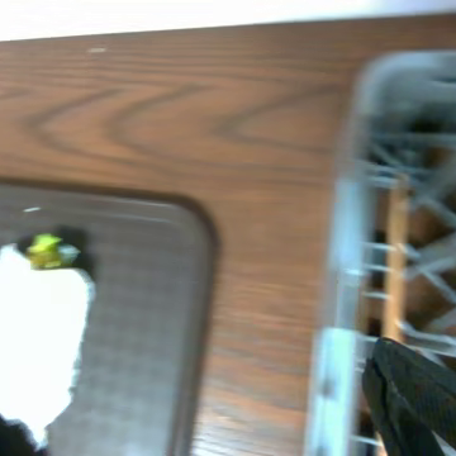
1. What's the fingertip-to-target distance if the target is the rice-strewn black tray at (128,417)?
27.0 cm
